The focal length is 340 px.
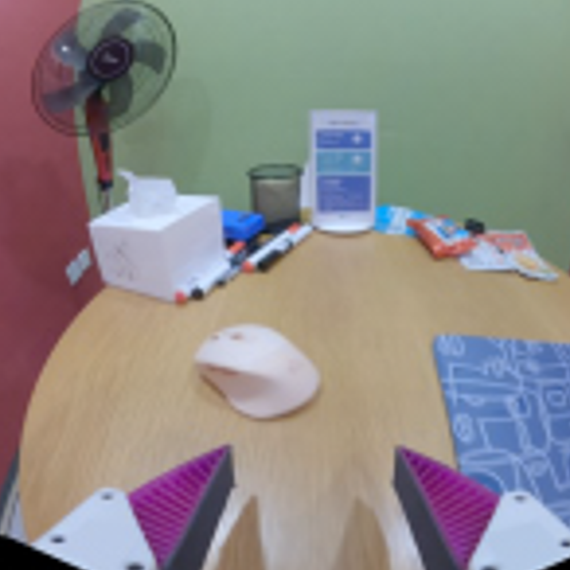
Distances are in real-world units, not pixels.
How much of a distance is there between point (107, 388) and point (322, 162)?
42.2cm

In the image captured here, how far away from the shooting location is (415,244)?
518mm

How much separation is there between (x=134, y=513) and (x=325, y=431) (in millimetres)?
177

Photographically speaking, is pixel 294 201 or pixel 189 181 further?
pixel 189 181

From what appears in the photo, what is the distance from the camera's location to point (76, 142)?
120.1 centimetres

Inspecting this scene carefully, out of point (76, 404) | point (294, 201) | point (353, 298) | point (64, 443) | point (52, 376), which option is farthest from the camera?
point (294, 201)

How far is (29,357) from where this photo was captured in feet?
3.382

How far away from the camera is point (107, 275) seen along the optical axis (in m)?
0.430

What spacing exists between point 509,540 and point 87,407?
0.315 meters

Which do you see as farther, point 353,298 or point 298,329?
point 353,298

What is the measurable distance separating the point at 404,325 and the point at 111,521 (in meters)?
0.324

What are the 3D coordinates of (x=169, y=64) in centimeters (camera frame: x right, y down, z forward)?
(-36.8, -69.5, 84.5)

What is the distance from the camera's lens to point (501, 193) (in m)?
1.220

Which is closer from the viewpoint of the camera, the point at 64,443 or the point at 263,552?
the point at 263,552

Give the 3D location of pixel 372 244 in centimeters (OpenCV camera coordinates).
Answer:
(13.4, -6.6, 51.7)

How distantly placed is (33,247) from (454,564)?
1444mm

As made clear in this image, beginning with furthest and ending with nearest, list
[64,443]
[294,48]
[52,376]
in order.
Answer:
[294,48], [52,376], [64,443]

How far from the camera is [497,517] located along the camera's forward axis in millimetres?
70

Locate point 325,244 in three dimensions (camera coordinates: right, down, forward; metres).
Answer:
(0.062, -0.064, 0.520)

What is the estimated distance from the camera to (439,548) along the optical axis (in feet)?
0.232

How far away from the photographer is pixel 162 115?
117.0 centimetres

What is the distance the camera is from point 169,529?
0.269ft

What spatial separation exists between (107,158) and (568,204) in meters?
1.895
